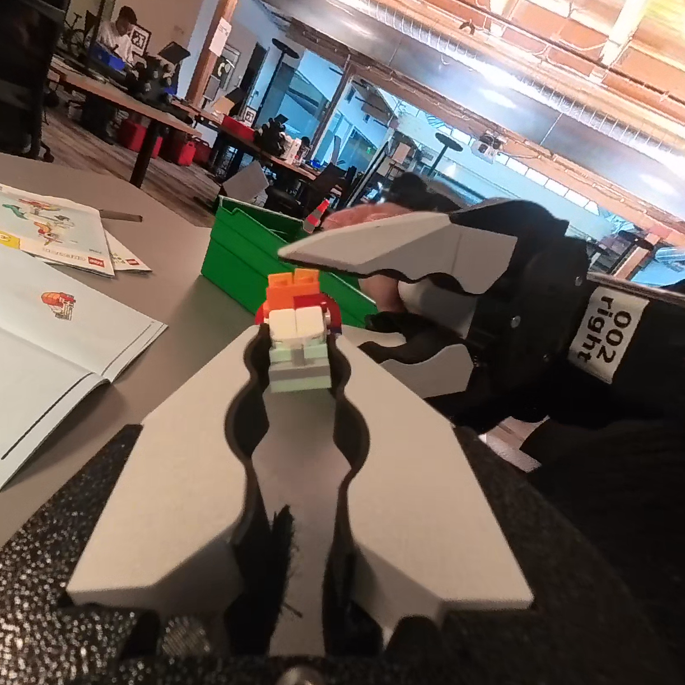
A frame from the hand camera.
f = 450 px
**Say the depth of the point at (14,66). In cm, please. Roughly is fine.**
174 centimeters

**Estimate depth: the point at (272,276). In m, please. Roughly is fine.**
0.14 meters

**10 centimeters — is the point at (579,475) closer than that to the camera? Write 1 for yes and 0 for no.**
0

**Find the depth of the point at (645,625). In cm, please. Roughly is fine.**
6 centimeters

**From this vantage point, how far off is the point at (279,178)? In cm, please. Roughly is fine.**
508 centimeters

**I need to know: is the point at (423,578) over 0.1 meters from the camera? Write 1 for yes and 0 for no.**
0

